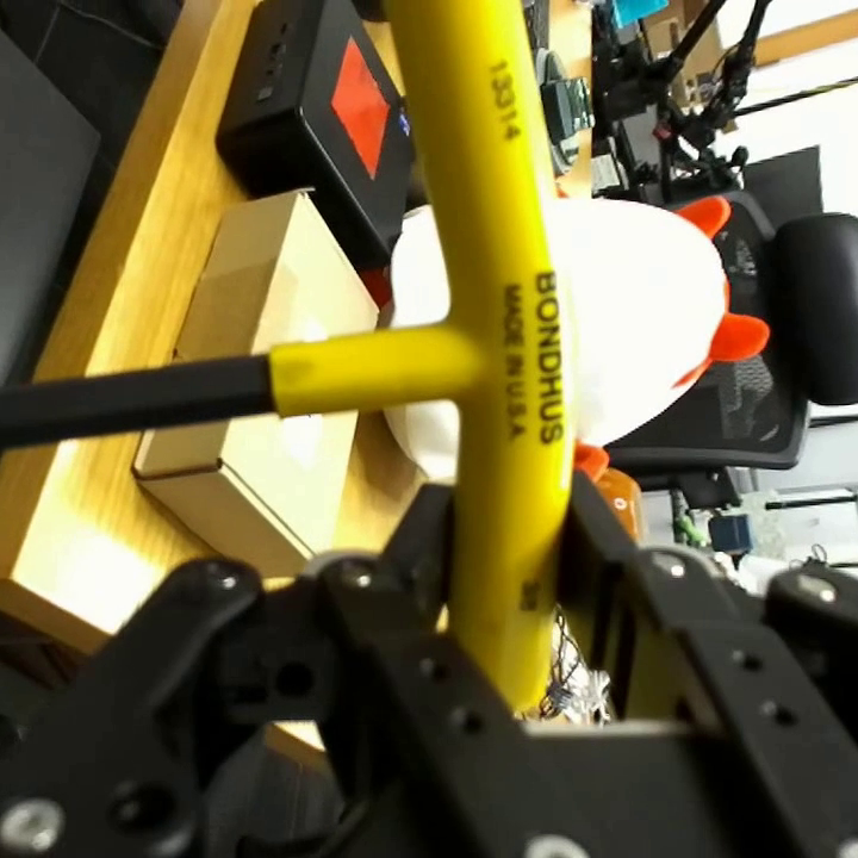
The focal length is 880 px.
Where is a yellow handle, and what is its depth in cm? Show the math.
Position in the image: (480, 361)
Endpoints: (270, 356), (571, 352)
Span in pixels = √((571 - 270)² + (356 - 352)²) = 301 px
Actual span ≈ 4.4 cm
Distance = focal length × actual span / span in pixels = 880 × 4.4 / 301 = 12.9 cm
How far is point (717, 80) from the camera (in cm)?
202.5
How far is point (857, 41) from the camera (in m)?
3.915
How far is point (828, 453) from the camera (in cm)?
527.4
